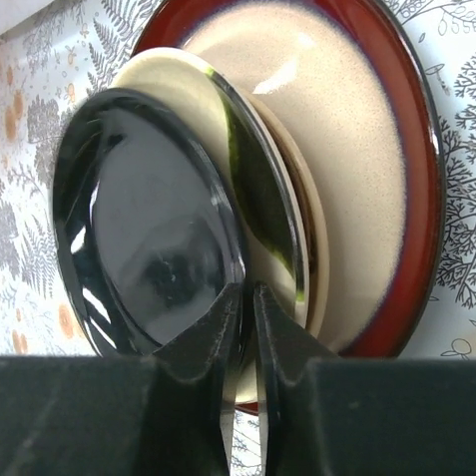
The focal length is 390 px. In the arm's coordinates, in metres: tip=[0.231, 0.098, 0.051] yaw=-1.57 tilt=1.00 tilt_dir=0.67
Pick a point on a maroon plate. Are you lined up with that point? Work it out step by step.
Maroon plate: at (364, 17)
Going straight down, the gripper lands at: (310, 273)
Offset right in the image ≈ 0.034 m
Offset up in the image ≈ 0.094 m
Image right, in the arm's axes = (cos(yaw), sin(yaw)) = (cos(-1.57), sin(-1.57)) = (0.001, -1.000)
Image up, in the arm's axes = (-sin(yaw), cos(yaw)) = (1.000, 0.001)
Move = offset right × image right + offset up × image up = 0.034 × (0.001, -1.000) + 0.094 × (1.000, 0.001) = (0.094, -0.034) m
New position = tip + move = (0.231, 0.098) + (0.094, -0.034) = (0.325, 0.064) m
Length of the move = √(0.094² + (-0.034)²) = 0.100 m
Lined up (within 0.02 m)? 0.100 ≥ 0.02, so no
